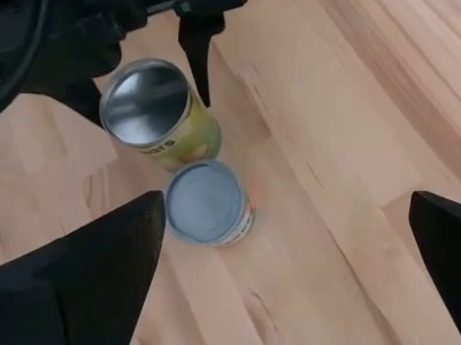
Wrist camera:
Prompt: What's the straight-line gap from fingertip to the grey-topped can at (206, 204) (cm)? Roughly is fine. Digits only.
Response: 18

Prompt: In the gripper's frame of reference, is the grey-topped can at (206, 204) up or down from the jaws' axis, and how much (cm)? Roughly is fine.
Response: down: 9

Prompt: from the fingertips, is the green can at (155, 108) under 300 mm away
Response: yes

